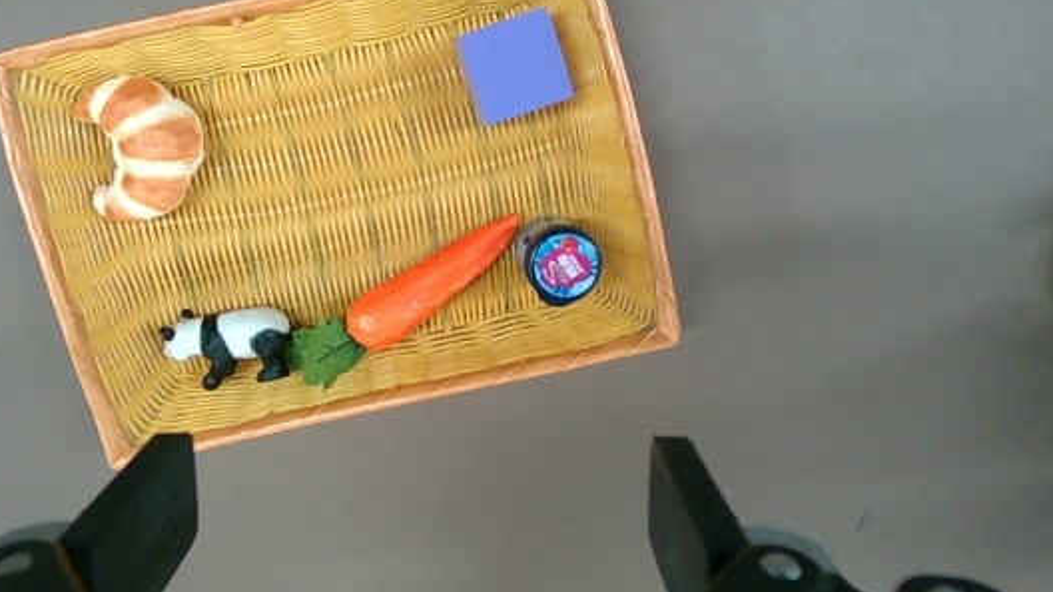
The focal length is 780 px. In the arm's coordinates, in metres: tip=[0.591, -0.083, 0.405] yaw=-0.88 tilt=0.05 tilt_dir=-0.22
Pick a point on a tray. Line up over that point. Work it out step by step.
Tray: at (36, 226)
Going straight down, the gripper lands at: (436, 243)
Error right in the image ≈ -0.257 m
Error up in the image ≈ 0.024 m
Image right, in the arm's axes = (cos(yaw), sin(yaw)) = (cos(-0.88), sin(-0.88)) = (0.637, -0.771)
Image up, in the arm's axes = (-sin(yaw), cos(yaw)) = (0.771, 0.637)
Move = error right × image right + error up × image up = -0.257 × (0.637, -0.771) + 0.024 × (0.771, 0.637) = (-0.145, 0.213) m
Target = tip + move = (0.591, -0.083) + (-0.145, 0.213) = (0.446, 0.130) m
Distance to move = √((-0.145)² + 0.213²) = 0.258 m
Already lined up (within 0.02 m)? 0.258 ≥ 0.02, so no
